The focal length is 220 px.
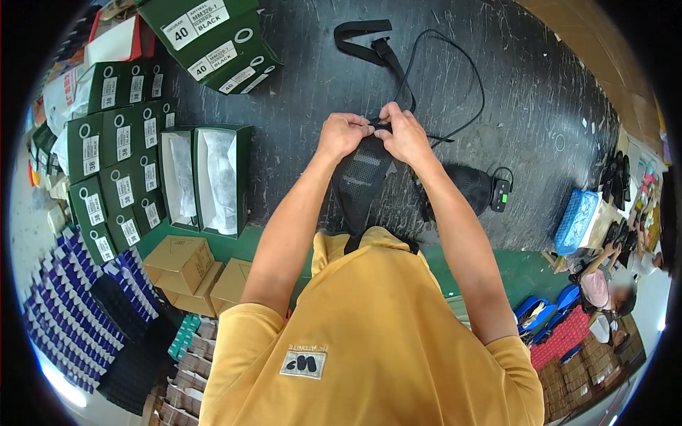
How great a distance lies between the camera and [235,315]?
240 millimetres

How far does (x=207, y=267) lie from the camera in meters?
1.602

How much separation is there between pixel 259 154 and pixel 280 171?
7.4 cm

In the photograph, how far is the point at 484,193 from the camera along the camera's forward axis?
50.5cm

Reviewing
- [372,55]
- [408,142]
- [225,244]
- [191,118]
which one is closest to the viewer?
[408,142]

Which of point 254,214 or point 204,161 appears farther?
point 254,214

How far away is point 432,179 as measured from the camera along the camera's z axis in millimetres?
338

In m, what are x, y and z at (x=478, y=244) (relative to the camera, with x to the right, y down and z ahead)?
(0.209, 0.034, 0.295)

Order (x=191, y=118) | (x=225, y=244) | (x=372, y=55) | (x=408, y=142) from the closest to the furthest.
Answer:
1. (x=408, y=142)
2. (x=372, y=55)
3. (x=191, y=118)
4. (x=225, y=244)

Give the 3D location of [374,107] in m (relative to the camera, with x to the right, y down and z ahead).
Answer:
(0.070, -0.271, 0.459)

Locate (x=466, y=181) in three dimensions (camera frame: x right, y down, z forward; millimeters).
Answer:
(314, -107, 492)

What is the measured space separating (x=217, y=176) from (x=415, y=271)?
50.2 centimetres

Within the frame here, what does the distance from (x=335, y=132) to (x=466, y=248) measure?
29.1 centimetres

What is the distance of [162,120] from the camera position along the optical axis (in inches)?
14.82

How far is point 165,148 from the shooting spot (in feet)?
1.377

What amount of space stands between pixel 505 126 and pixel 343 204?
52.7 centimetres

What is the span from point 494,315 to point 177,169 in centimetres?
76.2

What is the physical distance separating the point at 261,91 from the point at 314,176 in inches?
11.88

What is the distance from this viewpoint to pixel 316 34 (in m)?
0.359

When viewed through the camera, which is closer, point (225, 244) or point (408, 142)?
point (408, 142)

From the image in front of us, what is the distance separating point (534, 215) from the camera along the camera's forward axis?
60.4 centimetres

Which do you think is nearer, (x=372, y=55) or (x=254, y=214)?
(x=372, y=55)

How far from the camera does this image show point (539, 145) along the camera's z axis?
1.539 ft
